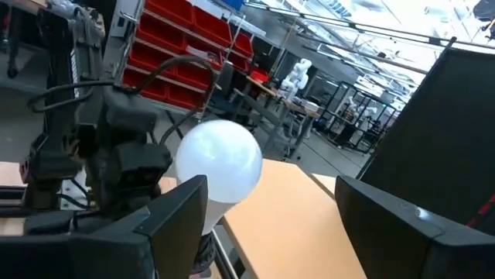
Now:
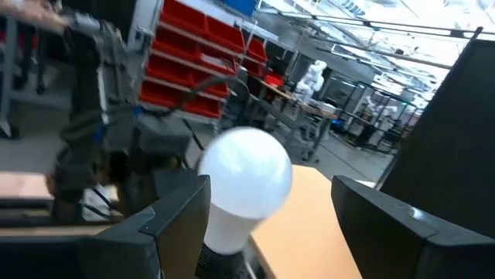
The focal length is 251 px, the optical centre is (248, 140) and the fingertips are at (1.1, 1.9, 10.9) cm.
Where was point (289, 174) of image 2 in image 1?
[259, 165]
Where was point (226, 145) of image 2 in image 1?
[202, 134]
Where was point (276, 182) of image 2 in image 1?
[246, 171]
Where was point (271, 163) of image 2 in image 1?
[243, 154]
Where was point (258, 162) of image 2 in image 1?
[231, 152]
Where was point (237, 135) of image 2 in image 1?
[213, 125]
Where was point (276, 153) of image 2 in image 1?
[248, 145]
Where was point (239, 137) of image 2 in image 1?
[215, 127]
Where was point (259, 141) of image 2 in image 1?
[233, 132]
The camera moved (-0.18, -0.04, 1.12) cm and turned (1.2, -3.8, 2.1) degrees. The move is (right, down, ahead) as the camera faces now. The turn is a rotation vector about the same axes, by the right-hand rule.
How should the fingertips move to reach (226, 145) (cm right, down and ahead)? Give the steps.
Same point in image 1: (202, 134)
Lens distortion: small
With the camera's turn undone = (202, 134) rotated by (-1.2, 3.8, -2.1) degrees = (219, 141)
Shift in x = 219 - 226 = -7 px, too small to triangulate
Depth ≈ 15.3 cm
Right of the camera = (x - centre x) * depth / focal length = (226 - 248) * 15.3 / 251 = -1.3 cm
Down from the camera = (y - centre y) * depth / focal length = (145 - 140) * 15.3 / 251 = 0.3 cm
Offset = (right, down, depth) - fingertips = (-1.3, 0.3, 15.3) - (1.1, 1.9, 10.9) = (-2.4, -1.6, 4.4) cm
Is that point where the fingertips would close? no
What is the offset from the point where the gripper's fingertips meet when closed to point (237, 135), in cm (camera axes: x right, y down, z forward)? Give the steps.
Same point in image 1: (213, 125)
Lens distortion: small
With the camera's turn undone = (213, 125) rotated by (-1.2, 3.8, -2.1) degrees = (229, 131)
Shift in x = 229 - 237 = -8 px, too small to triangulate
Depth ≈ 15.6 cm
Right of the camera = (x - centre x) * depth / focal length = (237 - 248) * 15.6 / 251 = -0.7 cm
Down from the camera = (y - centre y) * depth / focal length = (135 - 140) * 15.6 / 251 = -0.3 cm
Offset = (right, down, depth) - fingertips = (-0.7, -0.3, 15.6) - (1.1, 1.9, 10.9) = (-1.8, -2.2, 4.7) cm
Is that point where the fingertips would close? no
